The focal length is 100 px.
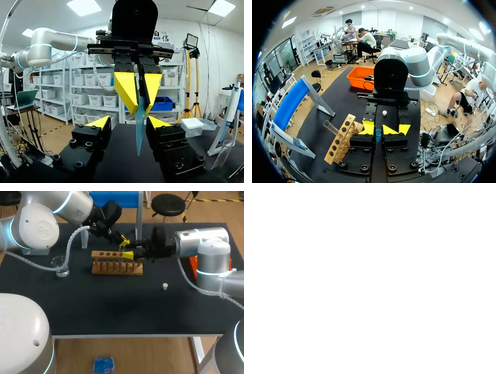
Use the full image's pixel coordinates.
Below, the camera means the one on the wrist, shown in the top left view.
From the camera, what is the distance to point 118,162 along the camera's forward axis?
0.336 m

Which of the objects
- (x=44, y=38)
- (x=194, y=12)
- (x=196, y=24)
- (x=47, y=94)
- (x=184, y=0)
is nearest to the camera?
(x=44, y=38)

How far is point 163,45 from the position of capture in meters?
2.103

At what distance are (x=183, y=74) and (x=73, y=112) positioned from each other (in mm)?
2604

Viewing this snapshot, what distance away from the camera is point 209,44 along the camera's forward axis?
1.775 meters

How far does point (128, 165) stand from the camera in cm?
31.6

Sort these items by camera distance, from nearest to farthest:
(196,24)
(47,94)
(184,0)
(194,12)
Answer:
(184,0), (194,12), (196,24), (47,94)

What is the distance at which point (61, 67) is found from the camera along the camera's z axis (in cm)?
222.0

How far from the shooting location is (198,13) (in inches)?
55.99

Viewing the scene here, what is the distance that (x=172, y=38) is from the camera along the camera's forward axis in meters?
2.033

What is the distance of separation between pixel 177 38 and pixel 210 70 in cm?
119.8

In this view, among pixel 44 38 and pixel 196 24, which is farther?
pixel 196 24

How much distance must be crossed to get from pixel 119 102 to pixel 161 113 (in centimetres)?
93.8

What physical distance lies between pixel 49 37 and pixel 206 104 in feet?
9.706

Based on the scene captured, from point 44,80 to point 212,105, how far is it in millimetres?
4593

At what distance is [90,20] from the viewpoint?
222.1 cm

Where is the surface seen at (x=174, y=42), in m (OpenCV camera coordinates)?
(1.230, -1.138, 2.032)

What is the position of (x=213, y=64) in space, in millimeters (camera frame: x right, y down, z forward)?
(2310, -613, 1835)

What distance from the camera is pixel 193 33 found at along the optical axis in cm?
187.6

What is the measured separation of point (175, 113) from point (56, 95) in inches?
133.97

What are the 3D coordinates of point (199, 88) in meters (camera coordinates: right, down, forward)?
(1.816, -0.013, 1.983)

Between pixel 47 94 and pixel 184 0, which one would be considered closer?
pixel 184 0

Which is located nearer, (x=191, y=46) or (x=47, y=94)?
(x=191, y=46)
